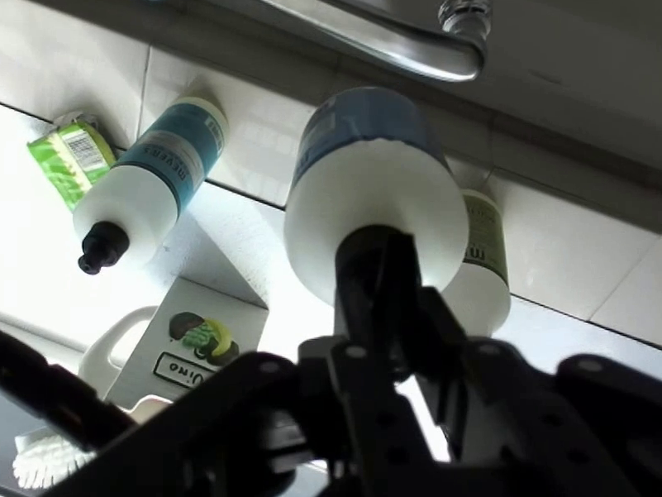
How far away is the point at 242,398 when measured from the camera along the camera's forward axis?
0.354 feet

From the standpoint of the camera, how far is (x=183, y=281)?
645 millimetres

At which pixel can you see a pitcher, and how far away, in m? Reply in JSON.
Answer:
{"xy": [189, 331], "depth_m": 0.591}

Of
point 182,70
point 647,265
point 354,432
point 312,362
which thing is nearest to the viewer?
point 354,432

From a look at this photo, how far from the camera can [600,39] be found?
562 millimetres

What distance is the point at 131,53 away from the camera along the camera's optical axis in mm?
510

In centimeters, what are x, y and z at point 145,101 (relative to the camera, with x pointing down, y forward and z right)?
(-13.2, 53.3, -16.7)

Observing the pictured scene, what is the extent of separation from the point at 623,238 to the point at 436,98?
0.203m

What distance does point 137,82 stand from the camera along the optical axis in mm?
524

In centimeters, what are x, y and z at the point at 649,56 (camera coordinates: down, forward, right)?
(-16.7, 56.5, 27.6)

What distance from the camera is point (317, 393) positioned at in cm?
12.1

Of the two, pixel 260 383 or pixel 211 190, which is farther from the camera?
pixel 211 190

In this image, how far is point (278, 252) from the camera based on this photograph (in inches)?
23.83

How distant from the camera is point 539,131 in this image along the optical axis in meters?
0.596

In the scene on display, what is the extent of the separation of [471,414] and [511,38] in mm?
516

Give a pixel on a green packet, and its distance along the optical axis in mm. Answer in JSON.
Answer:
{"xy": [73, 157], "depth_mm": 546}

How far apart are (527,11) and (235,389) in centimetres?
53.7

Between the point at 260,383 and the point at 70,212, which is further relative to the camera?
the point at 70,212

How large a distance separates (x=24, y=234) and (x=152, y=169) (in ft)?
1.020

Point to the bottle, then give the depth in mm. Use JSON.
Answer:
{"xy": [372, 182], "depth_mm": 193}
